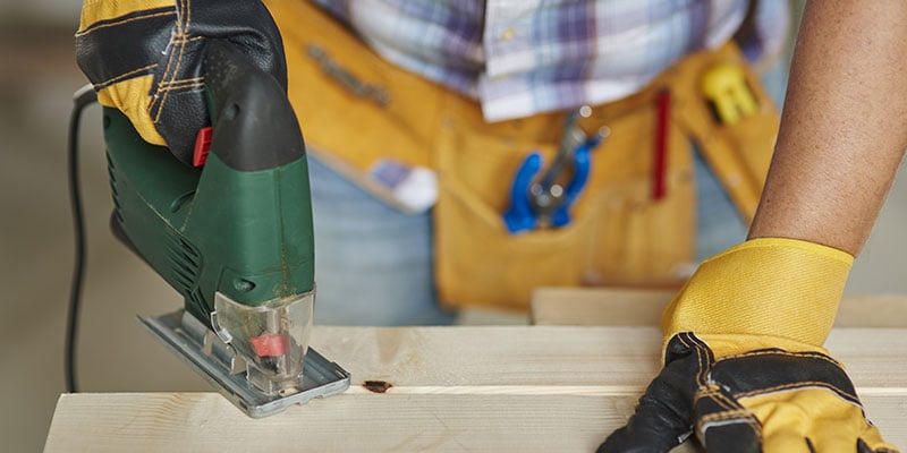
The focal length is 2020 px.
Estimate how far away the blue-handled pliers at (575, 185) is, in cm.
153.8
